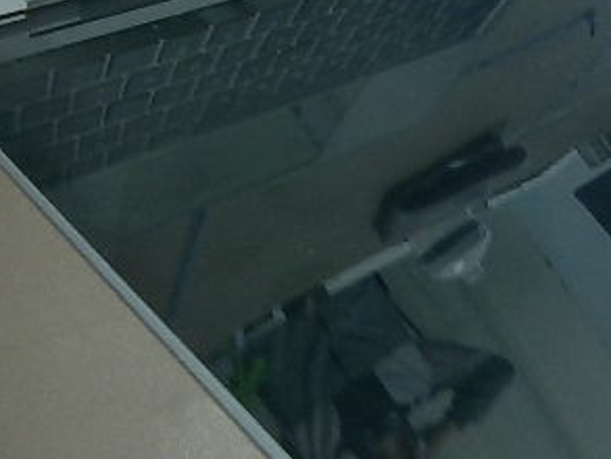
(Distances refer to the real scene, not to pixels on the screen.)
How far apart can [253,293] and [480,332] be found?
4.5cm

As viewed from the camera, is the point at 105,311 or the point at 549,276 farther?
the point at 105,311

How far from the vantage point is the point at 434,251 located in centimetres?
20.4

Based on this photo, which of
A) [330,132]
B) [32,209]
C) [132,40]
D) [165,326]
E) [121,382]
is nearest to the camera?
[165,326]

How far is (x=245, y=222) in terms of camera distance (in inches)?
8.12

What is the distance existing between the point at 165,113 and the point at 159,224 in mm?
40

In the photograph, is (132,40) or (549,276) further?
(132,40)

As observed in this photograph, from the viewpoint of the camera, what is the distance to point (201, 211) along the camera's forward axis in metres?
0.208

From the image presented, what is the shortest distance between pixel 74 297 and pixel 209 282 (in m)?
0.105

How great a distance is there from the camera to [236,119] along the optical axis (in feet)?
0.766

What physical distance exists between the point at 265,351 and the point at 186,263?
0.027 metres

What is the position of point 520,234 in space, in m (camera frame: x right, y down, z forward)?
(0.047, 0.001, 0.209)

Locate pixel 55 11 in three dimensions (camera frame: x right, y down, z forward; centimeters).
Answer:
(-6.7, -5.8, 26.2)

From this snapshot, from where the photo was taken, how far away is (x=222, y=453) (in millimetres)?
324

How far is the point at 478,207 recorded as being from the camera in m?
0.214

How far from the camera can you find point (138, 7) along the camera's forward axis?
0.267m

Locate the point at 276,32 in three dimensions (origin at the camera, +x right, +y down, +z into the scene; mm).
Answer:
(-8, -55, 268)

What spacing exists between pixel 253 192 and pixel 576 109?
0.289 ft

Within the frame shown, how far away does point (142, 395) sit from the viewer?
0.304 metres

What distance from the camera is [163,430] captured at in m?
0.310

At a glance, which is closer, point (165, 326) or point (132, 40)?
point (165, 326)

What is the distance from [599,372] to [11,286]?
0.544 feet

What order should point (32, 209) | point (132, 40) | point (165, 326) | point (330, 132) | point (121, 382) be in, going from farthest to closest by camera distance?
point (121, 382), point (32, 209), point (132, 40), point (330, 132), point (165, 326)
